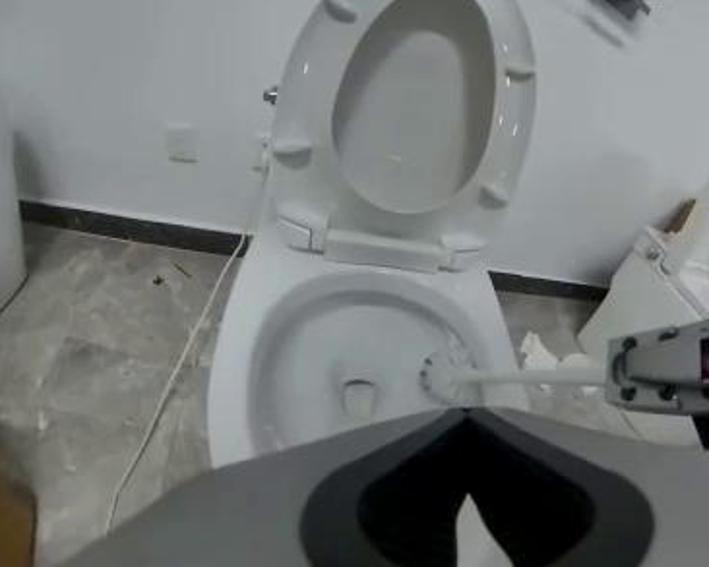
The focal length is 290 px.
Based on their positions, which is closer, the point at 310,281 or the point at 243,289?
the point at 243,289

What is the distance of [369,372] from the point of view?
0.541 meters

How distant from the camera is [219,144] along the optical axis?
0.731 m

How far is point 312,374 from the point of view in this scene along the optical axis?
0.483m

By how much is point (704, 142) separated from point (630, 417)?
104.5 centimetres

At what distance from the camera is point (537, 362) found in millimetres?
771

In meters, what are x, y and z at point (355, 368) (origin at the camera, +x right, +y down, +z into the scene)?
(-0.002, 0.157, 0.540)

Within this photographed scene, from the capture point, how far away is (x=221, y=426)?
0.813 ft

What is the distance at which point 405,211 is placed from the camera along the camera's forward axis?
1.258 ft

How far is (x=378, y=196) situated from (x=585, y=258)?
985 millimetres

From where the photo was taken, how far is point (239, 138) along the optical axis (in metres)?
0.718

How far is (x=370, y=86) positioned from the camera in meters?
0.359

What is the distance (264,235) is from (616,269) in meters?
1.341

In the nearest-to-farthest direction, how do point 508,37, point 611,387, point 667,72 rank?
point 611,387 → point 508,37 → point 667,72

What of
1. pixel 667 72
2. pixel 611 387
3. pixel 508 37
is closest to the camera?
pixel 611 387

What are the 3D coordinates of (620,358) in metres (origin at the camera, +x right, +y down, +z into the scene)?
(0.202, 0.065, 0.162)

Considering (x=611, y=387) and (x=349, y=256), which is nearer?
(x=611, y=387)

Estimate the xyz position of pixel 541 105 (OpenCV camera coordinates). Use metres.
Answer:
(0.454, -0.473, 0.566)

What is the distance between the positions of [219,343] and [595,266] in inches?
50.33

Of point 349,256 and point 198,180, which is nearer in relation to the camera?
point 349,256

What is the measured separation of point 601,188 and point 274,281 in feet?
3.257

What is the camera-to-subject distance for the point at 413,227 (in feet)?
1.355

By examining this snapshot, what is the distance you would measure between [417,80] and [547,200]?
2.151 feet
